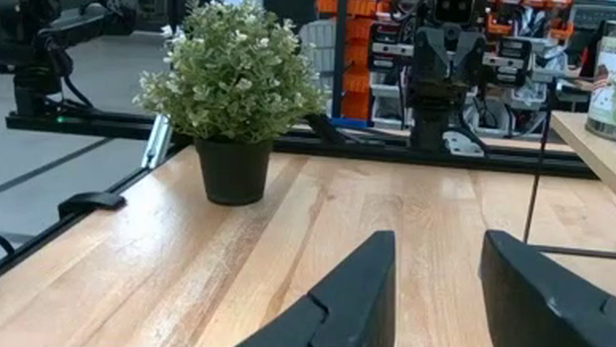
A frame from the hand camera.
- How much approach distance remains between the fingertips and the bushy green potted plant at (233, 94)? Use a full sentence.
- The remaining forward travel before the fingers are even with the bushy green potted plant at (233, 94) is 16in.
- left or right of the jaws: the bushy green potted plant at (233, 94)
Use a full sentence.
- Relative to the gripper, the bushy green potted plant at (233, 94) is on the left.
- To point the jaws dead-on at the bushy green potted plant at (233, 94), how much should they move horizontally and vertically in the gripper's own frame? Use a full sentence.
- To center the bushy green potted plant at (233, 94) on the tool axis, the gripper moves 6in to the left and 2in down.
